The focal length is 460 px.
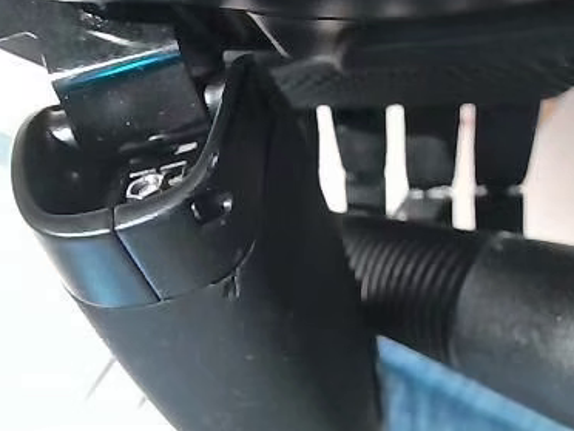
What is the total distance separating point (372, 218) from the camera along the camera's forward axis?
10.1 centimetres

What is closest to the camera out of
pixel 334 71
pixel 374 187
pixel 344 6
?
pixel 344 6

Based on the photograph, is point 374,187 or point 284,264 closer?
point 284,264

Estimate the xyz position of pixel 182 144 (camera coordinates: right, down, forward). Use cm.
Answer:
(-1.2, -0.9, 6.1)

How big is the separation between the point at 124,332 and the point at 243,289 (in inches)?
0.71

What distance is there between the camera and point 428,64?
0.07m

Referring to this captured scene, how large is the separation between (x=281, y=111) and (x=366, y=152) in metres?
0.07

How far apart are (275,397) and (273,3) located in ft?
0.18

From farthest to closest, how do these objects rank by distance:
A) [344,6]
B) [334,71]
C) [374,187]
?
1. [374,187]
2. [334,71]
3. [344,6]

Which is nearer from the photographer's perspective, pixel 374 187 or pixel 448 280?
pixel 448 280

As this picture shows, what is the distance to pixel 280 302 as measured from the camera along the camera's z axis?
66 millimetres

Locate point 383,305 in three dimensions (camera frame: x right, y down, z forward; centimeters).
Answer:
(1.9, 1.7, 8.8)

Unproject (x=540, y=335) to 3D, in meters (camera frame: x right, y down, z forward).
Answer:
(0.039, 0.019, 0.066)

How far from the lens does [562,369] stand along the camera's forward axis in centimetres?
6.4

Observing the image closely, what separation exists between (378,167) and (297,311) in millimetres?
76

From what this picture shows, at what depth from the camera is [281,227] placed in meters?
0.07

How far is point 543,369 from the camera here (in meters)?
0.07

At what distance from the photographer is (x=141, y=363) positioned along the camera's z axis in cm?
7.0

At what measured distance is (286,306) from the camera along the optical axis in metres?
0.07

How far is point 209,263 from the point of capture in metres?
0.06
